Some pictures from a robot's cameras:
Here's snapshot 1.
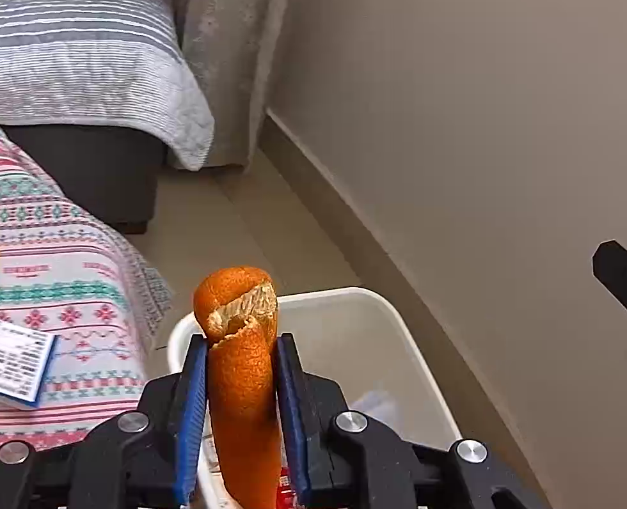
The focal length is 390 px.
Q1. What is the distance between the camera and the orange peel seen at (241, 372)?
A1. 10.3 centimeters.

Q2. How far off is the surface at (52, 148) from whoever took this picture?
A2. 42.0 centimeters.

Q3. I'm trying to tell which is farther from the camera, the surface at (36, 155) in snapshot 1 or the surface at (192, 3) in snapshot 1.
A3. The surface at (192, 3) in snapshot 1.

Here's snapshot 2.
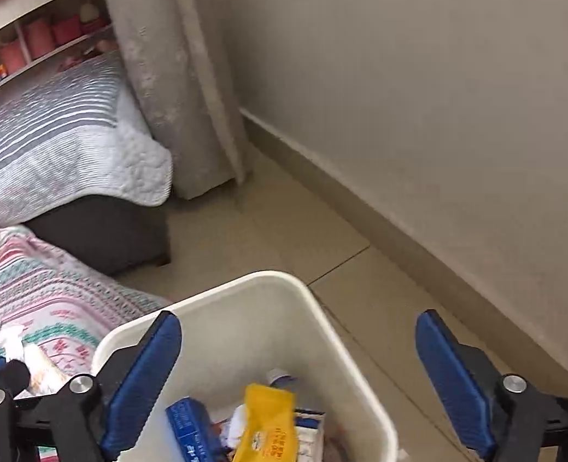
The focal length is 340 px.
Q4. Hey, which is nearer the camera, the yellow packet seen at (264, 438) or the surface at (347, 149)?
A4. The yellow packet seen at (264, 438).

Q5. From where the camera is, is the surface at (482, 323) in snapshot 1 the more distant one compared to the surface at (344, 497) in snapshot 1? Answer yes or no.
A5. Yes.

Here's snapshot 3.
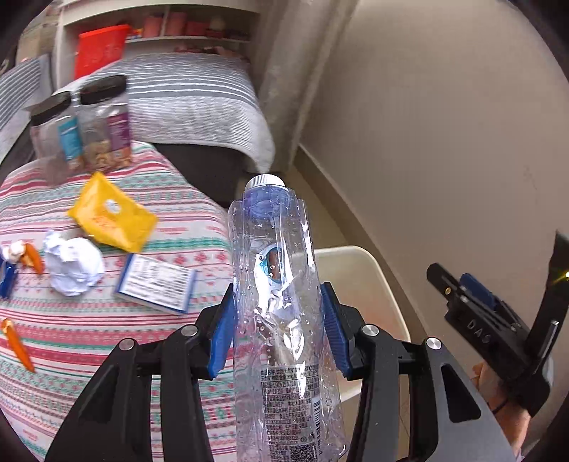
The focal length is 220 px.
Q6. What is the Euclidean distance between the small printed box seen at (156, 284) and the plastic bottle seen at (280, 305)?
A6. 18.3 centimeters.

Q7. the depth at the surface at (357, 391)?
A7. 22.0 centimeters.

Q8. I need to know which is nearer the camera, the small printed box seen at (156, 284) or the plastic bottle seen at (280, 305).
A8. The plastic bottle.

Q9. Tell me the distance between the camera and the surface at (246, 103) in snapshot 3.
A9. 40.6 centimeters.

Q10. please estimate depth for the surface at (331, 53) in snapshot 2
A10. 52.1 centimeters.

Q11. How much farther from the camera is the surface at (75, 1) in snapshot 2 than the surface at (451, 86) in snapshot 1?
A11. 30.1 centimeters.

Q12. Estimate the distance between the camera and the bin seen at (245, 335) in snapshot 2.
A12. 35.9 centimeters.

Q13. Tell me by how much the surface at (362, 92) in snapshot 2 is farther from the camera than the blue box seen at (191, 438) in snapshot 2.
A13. 17.3 centimeters.

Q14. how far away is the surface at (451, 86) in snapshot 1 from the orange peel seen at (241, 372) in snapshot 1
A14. 59.5 centimeters.

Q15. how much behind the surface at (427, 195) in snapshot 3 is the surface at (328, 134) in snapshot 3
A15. 27.1 centimeters.

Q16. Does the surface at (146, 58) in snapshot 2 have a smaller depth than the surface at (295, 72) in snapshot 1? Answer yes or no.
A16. Yes.

